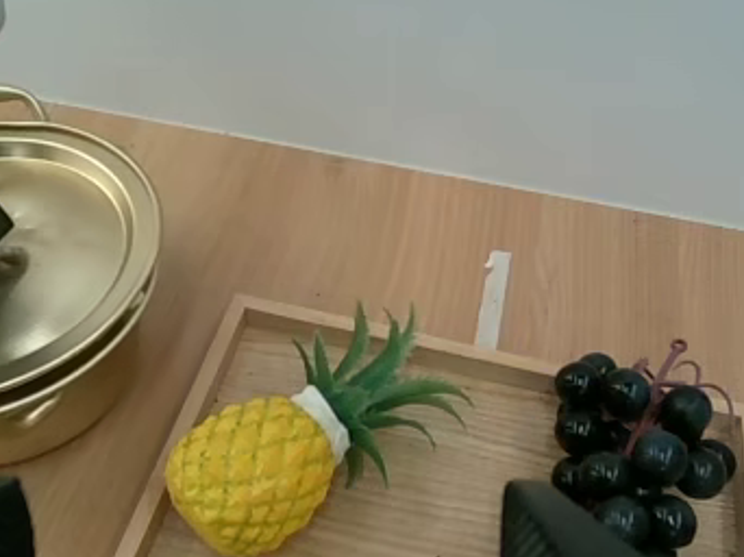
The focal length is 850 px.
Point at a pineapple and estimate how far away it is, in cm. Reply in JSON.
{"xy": [253, 471], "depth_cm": 31.9}
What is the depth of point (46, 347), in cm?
34.5
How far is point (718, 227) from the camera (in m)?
0.51
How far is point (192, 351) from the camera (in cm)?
43.6
